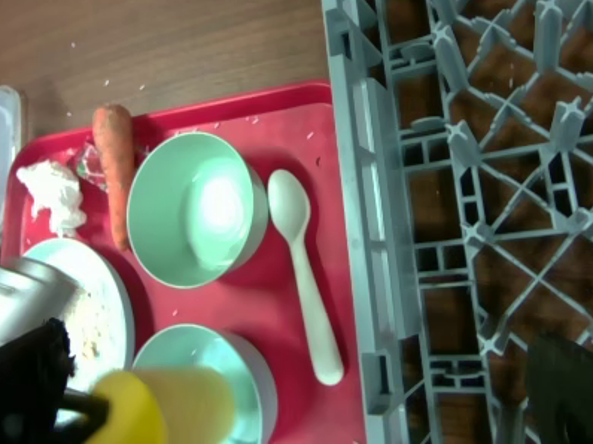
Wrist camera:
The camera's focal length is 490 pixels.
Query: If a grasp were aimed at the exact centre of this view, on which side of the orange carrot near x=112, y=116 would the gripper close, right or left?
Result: right
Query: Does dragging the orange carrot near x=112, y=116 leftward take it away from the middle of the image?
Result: yes
